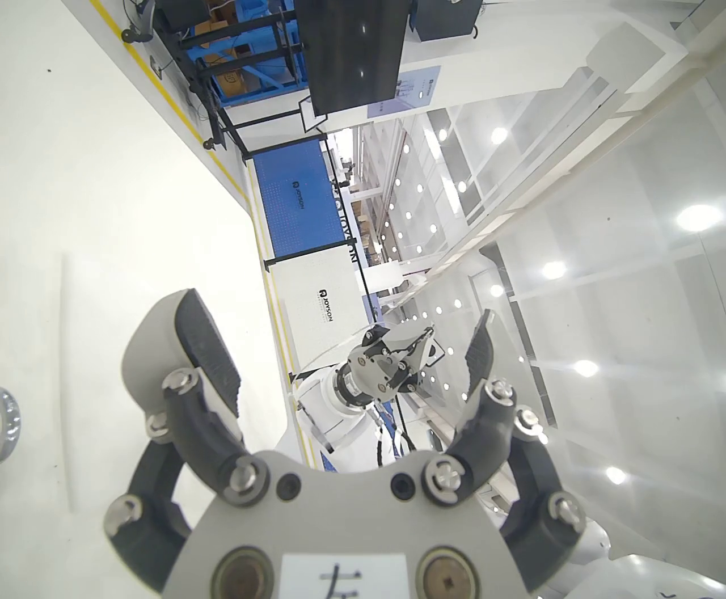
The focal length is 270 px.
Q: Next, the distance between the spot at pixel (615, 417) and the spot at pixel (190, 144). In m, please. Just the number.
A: 8.83
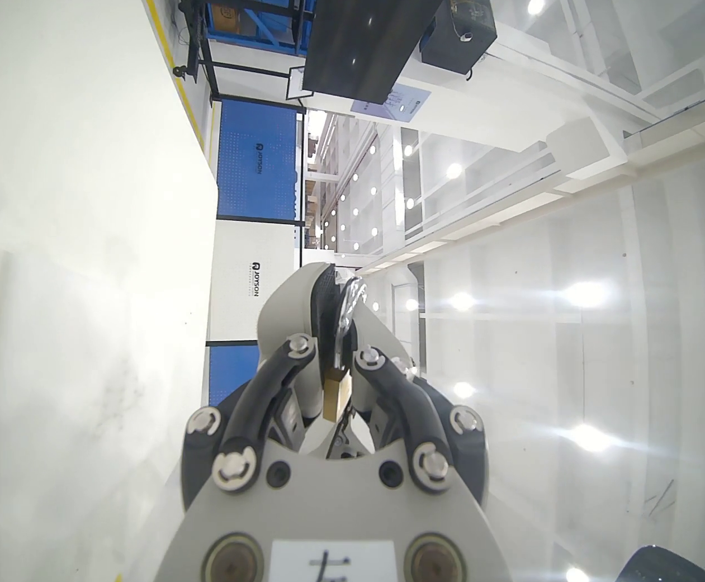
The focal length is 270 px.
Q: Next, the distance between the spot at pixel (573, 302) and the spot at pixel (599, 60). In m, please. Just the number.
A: 4.12
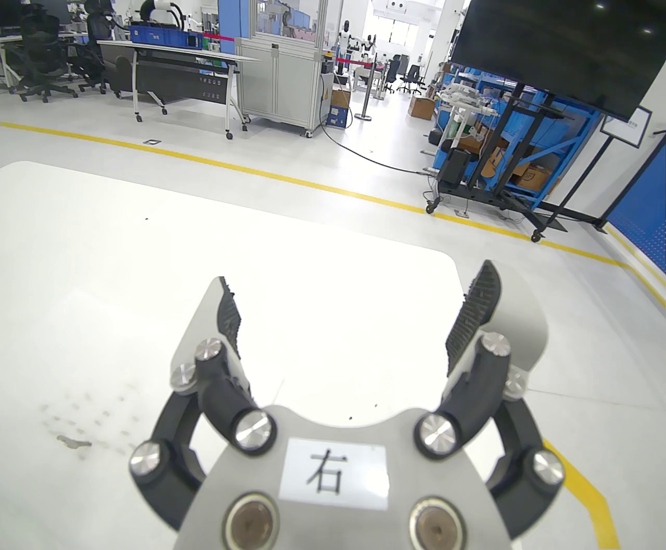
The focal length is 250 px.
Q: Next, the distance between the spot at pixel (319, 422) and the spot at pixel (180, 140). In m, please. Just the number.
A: 3.08
